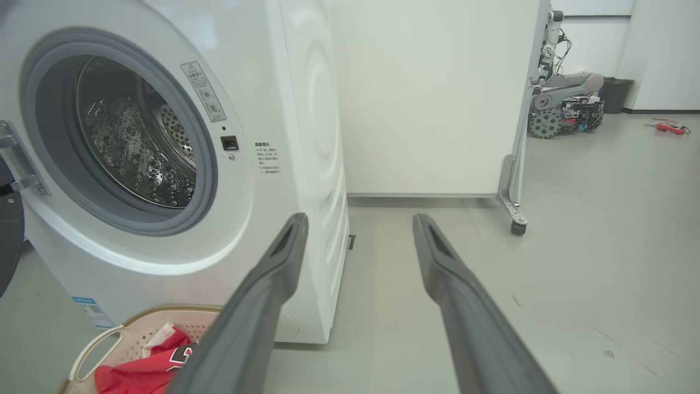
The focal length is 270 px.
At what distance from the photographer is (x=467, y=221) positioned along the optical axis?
1.020 metres

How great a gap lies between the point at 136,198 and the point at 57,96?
214mm

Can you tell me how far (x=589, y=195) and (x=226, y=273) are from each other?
1446 mm

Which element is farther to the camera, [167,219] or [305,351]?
[305,351]

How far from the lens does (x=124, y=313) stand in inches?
23.48

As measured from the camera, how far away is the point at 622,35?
2.310m

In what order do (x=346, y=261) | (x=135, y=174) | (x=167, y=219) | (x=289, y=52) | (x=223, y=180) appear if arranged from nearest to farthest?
(x=289, y=52), (x=223, y=180), (x=167, y=219), (x=135, y=174), (x=346, y=261)

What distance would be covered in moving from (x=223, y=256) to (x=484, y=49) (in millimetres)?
931

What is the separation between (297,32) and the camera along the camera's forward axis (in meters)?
0.392

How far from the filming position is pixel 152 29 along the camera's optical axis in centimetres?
32.9

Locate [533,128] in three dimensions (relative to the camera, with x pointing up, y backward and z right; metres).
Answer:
(0.644, -1.954, 1.412)

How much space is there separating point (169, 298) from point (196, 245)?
0.156 m

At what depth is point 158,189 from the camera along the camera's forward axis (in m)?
0.724

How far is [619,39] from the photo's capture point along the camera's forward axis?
2328mm

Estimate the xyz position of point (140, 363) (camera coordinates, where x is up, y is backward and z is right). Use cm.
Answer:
(-25.9, -45.4, -35.3)

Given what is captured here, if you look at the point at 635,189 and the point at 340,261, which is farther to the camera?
the point at 635,189

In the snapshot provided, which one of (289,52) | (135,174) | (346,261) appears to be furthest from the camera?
(346,261)

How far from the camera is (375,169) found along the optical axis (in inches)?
41.00

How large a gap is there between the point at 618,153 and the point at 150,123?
2.330 m

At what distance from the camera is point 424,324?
2.116 feet

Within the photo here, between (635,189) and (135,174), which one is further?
(635,189)

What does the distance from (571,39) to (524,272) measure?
9.505 ft

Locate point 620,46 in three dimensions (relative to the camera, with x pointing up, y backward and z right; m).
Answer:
(1.600, -2.351, 2.636)
